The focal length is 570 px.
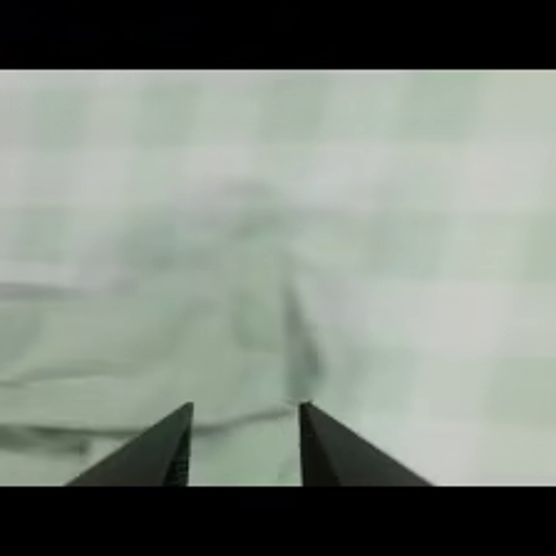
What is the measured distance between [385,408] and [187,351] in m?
0.122

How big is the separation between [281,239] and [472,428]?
0.145 meters

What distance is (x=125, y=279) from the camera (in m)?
0.361

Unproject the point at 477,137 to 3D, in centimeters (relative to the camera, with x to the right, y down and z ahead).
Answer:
(12.1, -8.8, 29.1)

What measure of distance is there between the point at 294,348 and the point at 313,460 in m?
0.158

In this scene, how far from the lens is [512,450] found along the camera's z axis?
29.6cm

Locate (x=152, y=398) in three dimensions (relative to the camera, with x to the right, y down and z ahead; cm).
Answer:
(-5.6, 5.6, 36.0)

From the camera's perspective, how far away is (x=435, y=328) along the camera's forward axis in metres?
0.304

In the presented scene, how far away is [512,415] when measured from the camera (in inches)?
11.60

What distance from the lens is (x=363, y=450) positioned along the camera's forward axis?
15.2 centimetres

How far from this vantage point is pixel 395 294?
0.309 m

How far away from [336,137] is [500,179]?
0.088 meters

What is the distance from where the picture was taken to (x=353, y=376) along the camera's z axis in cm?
31.9

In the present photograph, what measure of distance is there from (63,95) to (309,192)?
0.590 ft

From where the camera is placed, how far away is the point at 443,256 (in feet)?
0.986

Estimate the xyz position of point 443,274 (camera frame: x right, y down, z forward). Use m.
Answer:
(0.107, -0.019, 0.301)

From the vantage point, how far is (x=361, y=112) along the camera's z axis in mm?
311

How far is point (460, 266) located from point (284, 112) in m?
0.130
